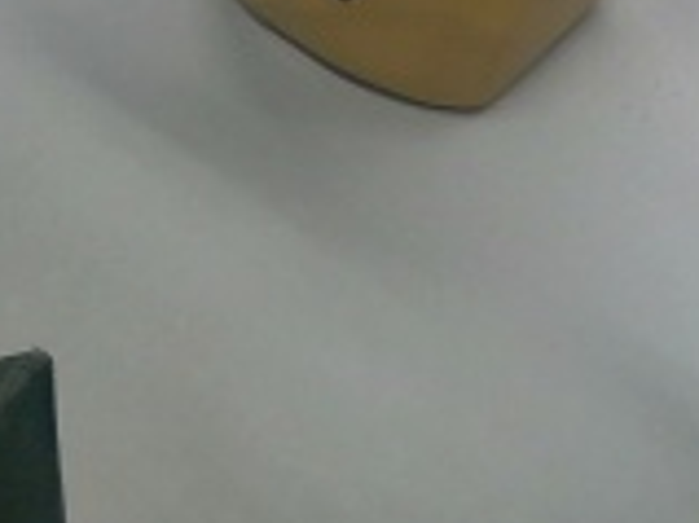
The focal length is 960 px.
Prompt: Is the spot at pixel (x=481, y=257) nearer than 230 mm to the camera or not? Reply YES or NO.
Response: YES

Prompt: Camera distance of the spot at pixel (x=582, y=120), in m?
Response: 0.186 m

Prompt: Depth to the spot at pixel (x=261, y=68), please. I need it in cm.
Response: 19.8 cm

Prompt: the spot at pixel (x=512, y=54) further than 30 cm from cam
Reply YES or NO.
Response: NO

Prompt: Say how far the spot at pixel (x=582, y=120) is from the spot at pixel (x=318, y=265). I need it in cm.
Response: 5.9 cm

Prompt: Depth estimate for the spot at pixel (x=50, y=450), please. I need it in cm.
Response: 9.1 cm

